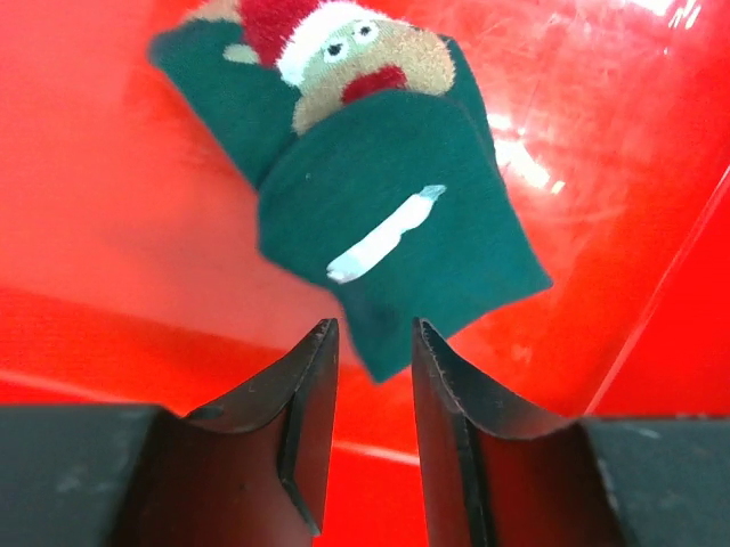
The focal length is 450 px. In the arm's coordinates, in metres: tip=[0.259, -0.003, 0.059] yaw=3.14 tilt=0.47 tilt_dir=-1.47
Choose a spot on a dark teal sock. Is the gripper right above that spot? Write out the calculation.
Dark teal sock: at (439, 256)
Spot straight below the gripper: (376, 311)
Offset right in the image: about 0.022 m
Offset up in the image: about 0.020 m
Image right, in the arm's axes = (cos(yaw), sin(yaw)) = (cos(3.14), sin(3.14)) = (-1.000, 0.002)
Image up, in the arm's axes = (-sin(yaw), cos(yaw)) = (-0.002, -1.000)
Move = offset right * image right + offset up * image up = 0.022 * (-1.000, 0.002) + 0.020 * (-0.002, -1.000) = (-0.022, -0.020) m
Target = tip + move = (0.259, -0.003) + (-0.022, -0.020) = (0.237, -0.023) m
Length of the move = sqrt((-0.022)^2 + (-0.020)^2) = 0.030 m
Lined up (within 0.02 m)? 0.030 >= 0.02, so no
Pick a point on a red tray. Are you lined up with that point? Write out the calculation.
Red tray: at (137, 229)
Spot straight below the gripper: (376, 311)
Offset right in the image: about -0.099 m
Offset up in the image: about 0.024 m
Image right, in the arm's axes = (cos(yaw), sin(yaw)) = (cos(3.14), sin(3.14)) = (-1.000, 0.002)
Image up, in the arm's axes = (-sin(yaw), cos(yaw)) = (-0.002, -1.000)
Move = offset right * image right + offset up * image up = -0.099 * (-1.000, 0.002) + 0.024 * (-0.002, -1.000) = (0.099, -0.024) m
Target = tip + move = (0.259, -0.003) + (0.099, -0.024) = (0.358, -0.027) m
Length of the move = sqrt(0.099^2 + (-0.024)^2) = 0.102 m
Lined up (within 0.02 m)? 0.102 >= 0.02, so no
